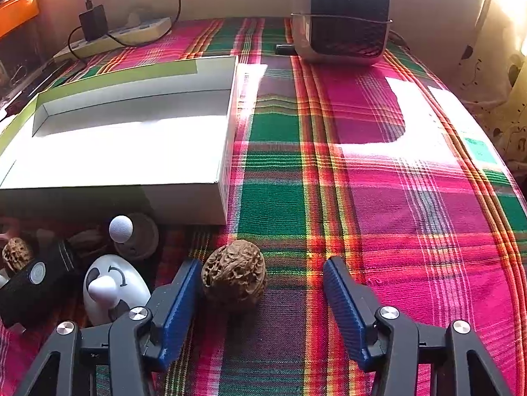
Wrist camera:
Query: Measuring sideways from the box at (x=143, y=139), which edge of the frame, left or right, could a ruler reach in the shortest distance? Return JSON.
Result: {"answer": "left"}
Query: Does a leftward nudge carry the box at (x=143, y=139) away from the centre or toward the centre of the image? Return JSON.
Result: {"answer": "away from the centre"}
